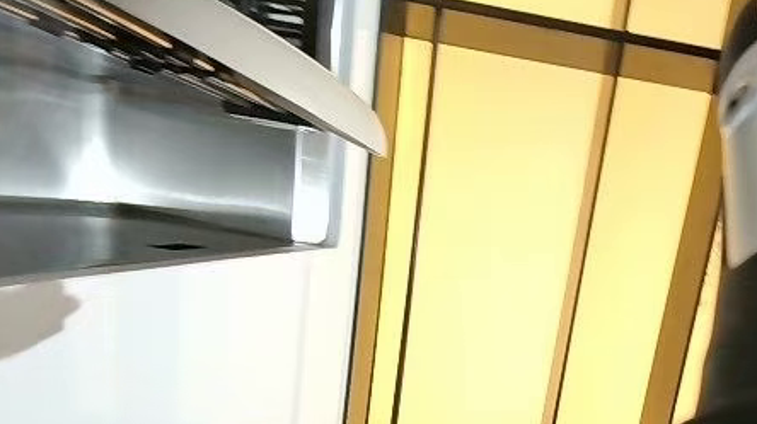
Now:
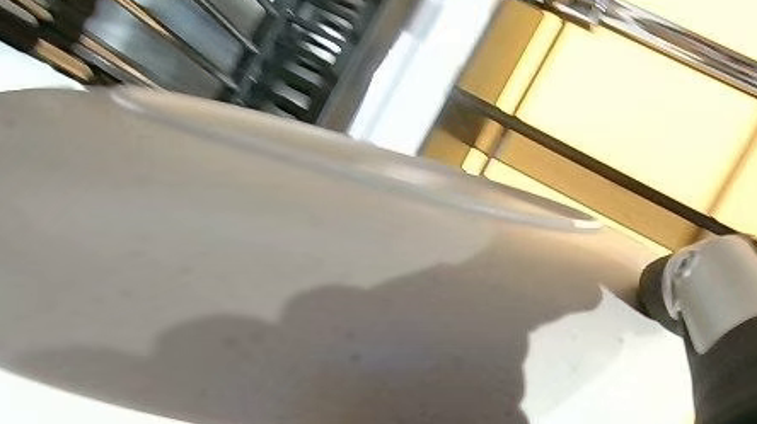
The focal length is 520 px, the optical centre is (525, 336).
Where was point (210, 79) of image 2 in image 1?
hidden
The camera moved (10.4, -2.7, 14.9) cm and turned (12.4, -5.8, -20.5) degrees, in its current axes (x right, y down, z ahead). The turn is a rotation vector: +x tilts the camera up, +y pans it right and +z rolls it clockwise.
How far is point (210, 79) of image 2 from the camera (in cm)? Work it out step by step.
Match in image 1: hidden, so can't triangulate
Depth ~ 35.8 cm
